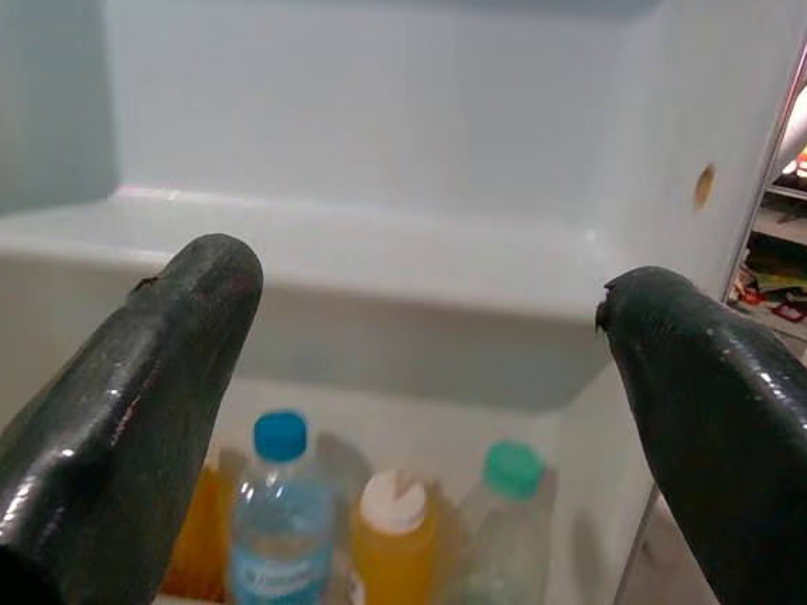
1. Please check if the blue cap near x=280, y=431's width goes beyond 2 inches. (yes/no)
no
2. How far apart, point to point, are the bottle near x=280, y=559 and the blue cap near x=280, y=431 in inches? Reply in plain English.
It's about 2.6 inches.
